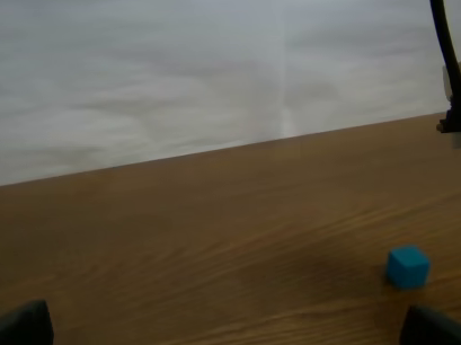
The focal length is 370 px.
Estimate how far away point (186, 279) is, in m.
0.369
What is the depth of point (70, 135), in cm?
59.3
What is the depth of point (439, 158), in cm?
55.7
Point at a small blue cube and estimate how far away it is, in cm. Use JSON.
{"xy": [408, 263], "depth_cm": 32.8}
